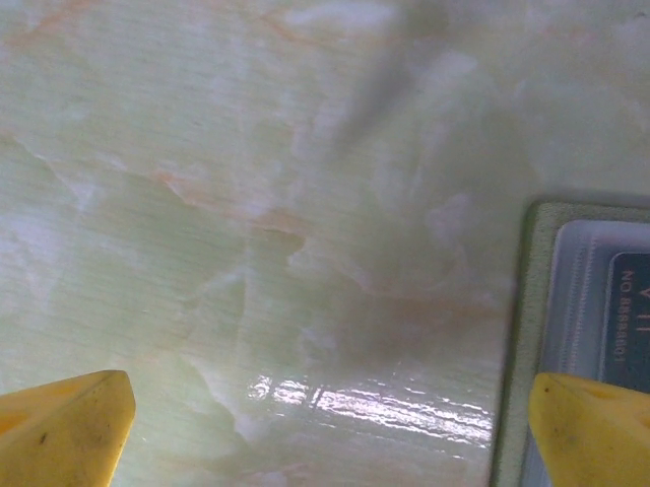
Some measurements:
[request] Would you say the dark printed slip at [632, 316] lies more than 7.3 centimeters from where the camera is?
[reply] Yes
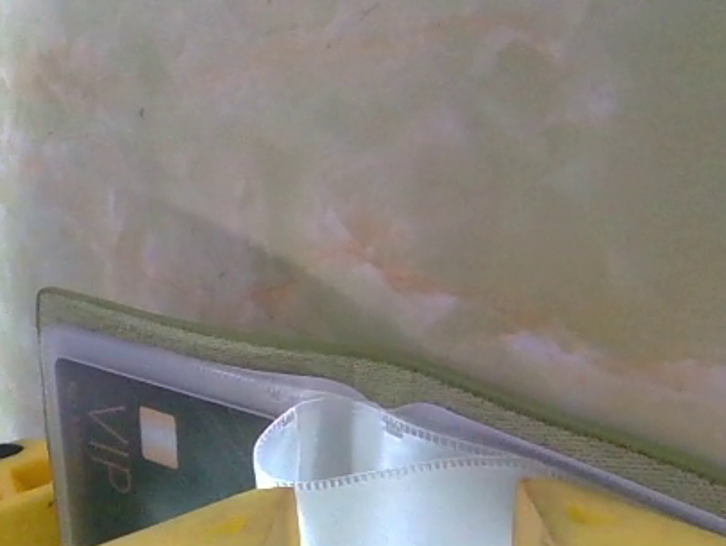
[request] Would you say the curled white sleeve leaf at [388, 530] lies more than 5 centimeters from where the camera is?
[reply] Yes
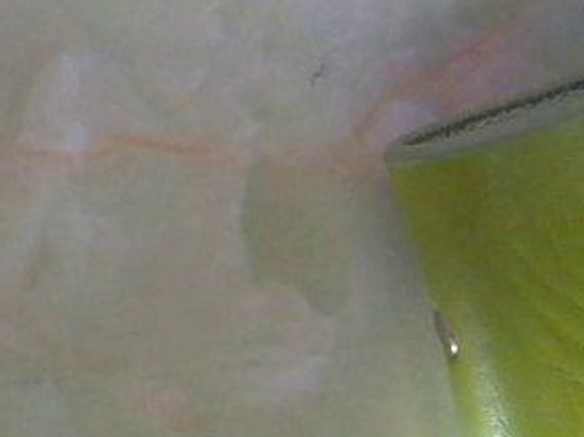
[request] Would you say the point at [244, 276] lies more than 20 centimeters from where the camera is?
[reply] No
